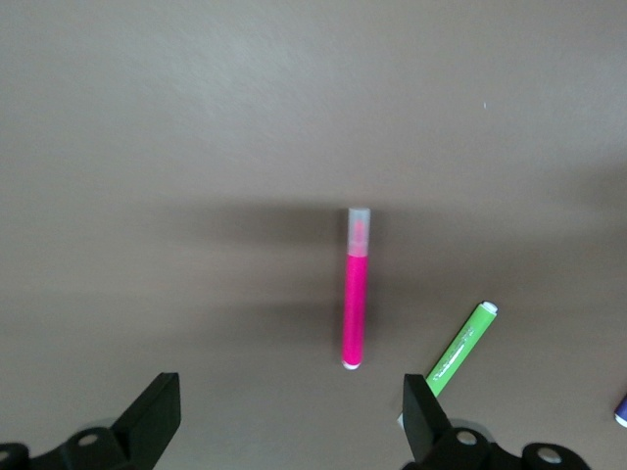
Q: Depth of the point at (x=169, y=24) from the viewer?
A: About 24.3 centimetres from the camera.
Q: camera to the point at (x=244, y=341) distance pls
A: The point at (x=244, y=341) sits about 30.1 centimetres away.
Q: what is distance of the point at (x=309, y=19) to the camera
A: Its depth is about 24.9 centimetres.
